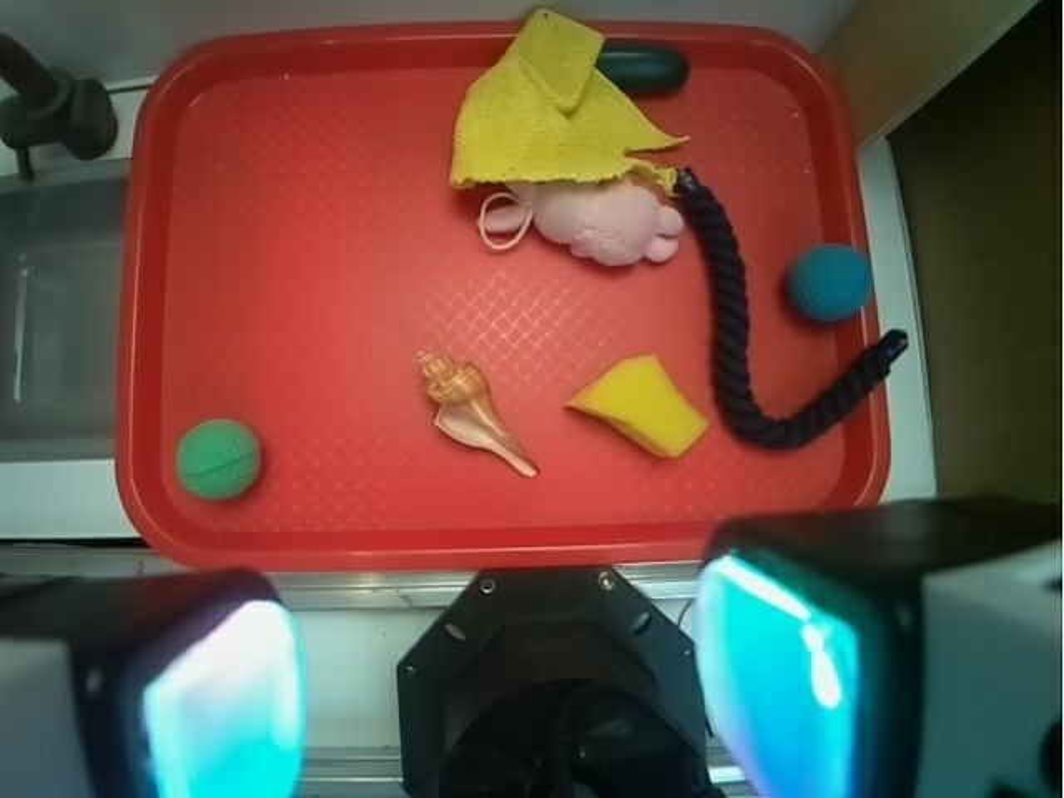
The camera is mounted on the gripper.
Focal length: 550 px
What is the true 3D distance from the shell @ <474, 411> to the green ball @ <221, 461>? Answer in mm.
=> 124
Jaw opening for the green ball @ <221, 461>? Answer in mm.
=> 38
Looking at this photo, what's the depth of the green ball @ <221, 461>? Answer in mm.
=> 260
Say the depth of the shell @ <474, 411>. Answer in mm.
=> 273
